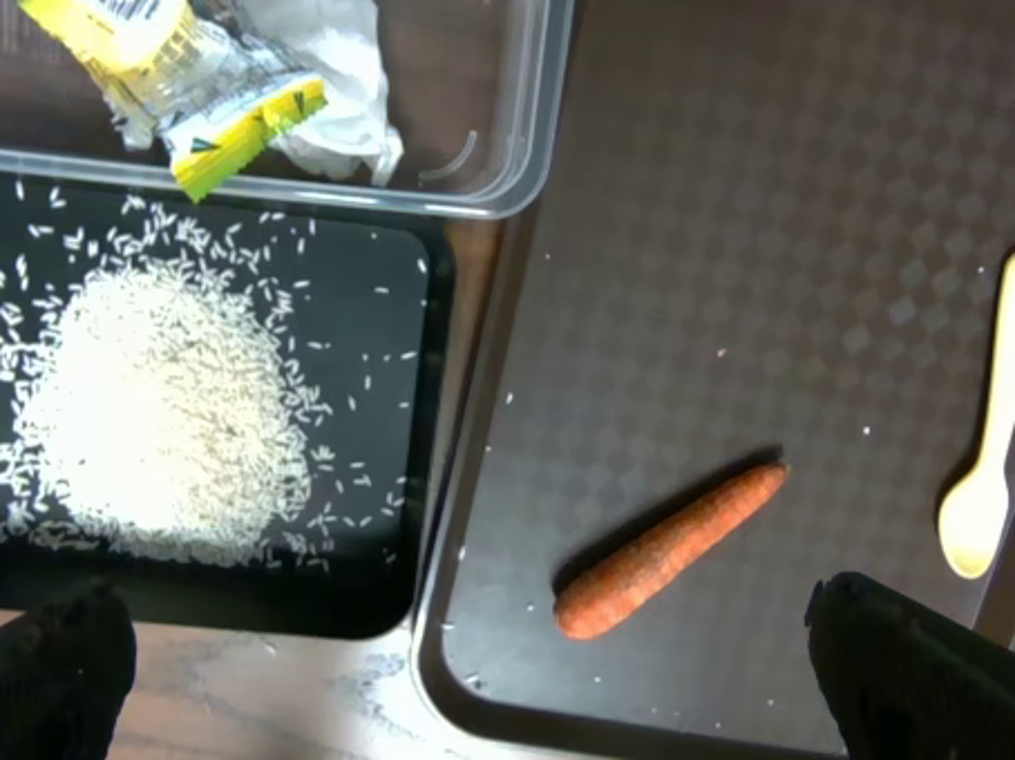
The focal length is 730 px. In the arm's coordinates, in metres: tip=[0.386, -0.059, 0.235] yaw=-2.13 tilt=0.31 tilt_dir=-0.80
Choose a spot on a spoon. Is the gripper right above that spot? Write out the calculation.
Spoon: pixel (975, 504)
Where the gripper would land: (422, 351)
Gap right in the picture ≈ 0.272 m
Gap up in the picture ≈ -0.075 m
Picture right, in the arm's axes = (cos(yaw), sin(yaw)) = (cos(-2.13), sin(-2.13)) = (-0.531, -0.848)
Picture up, in the arm's axes = (-sin(yaw), cos(yaw)) = (0.848, -0.531)
Move = gap right × picture right + gap up × picture up = 0.272 × (-0.531, -0.848) + (-0.075) × (0.848, -0.531) = (-0.208, -0.191) m
Target = tip + move = (0.386, -0.059) + (-0.208, -0.191) = (0.178, -0.250) m
Length of the move = √((-0.208)² + (-0.191)²) = 0.282 m
Lined up (within 0.02 m)? 0.282 ≥ 0.02, so no
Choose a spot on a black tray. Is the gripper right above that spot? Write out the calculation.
Black tray: pixel (855, 119)
Where the gripper would land: (422, 351)
Gap right in the picture ≈ 0.196 m
Gap up in the picture ≈ 0.107 m
Picture right, in the arm's axes = (cos(yaw), sin(yaw)) = (cos(-2.13), sin(-2.13)) = (-0.531, -0.848)
Picture up, in the arm's axes = (-sin(yaw), cos(yaw)) = (0.848, -0.531)
Move = gap right × picture right + gap up × picture up = 0.196 × (-0.531, -0.848) + 0.107 × (0.848, -0.531) = (-0.013, -0.223) m
Target = tip + move = (0.386, -0.059) + (-0.013, -0.223) = (0.373, -0.282) m
Length of the move = √((-0.013)² + (-0.223)²) = 0.223 m
Lined up (within 0.02 m)? 0.223 ≥ 0.02, so no
